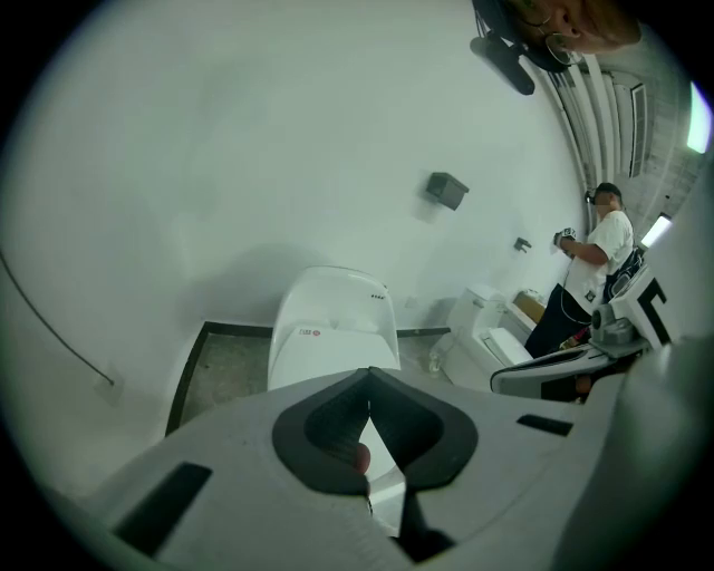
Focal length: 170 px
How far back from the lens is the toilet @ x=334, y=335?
roughly 51.3 cm

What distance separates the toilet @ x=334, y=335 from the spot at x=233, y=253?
roughly 56.0 cm

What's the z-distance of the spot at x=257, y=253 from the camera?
roughly 65.3 cm

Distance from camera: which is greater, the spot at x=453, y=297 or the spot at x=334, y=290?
the spot at x=453, y=297

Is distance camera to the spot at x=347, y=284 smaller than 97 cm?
yep

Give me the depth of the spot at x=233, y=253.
roughly 61.6 cm

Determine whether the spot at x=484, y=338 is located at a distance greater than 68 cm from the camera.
yep

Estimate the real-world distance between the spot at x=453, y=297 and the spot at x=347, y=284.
roughly 103.1 cm

